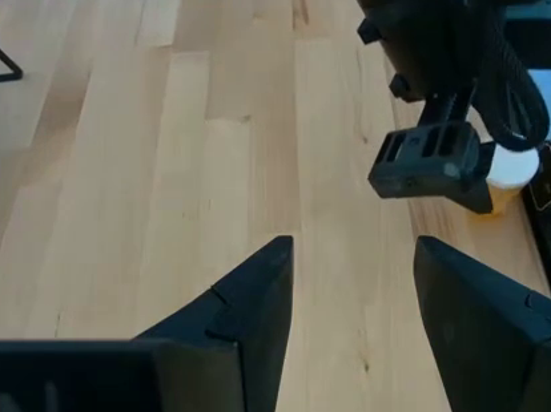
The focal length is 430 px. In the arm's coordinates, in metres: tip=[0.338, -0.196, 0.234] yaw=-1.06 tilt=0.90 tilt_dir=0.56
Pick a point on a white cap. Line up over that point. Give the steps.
White cap: pixel (515, 164)
Spot straight below the gripper: (350, 385)
Offset right in the picture ≈ 0.125 m
Offset up in the picture ≈ 0.136 m
Picture right, in the arm's axes = (cos(yaw), sin(yaw)) = (cos(-1.06), sin(-1.06)) = (0.489, -0.872)
Picture up, in the arm's axes = (-sin(yaw), cos(yaw)) = (0.872, 0.489)
Move = offset right * picture right + offset up * picture up = 0.125 * (0.489, -0.872) + 0.136 * (0.872, 0.489) = (0.180, -0.042) m
New position = tip + move = (0.338, -0.196) + (0.180, -0.042) = (0.518, -0.238) m
Length of the move = sqrt(0.180^2 + (-0.042)^2) = 0.185 m
Lined up already (within 0.02 m)? 0.185 >= 0.02, so no
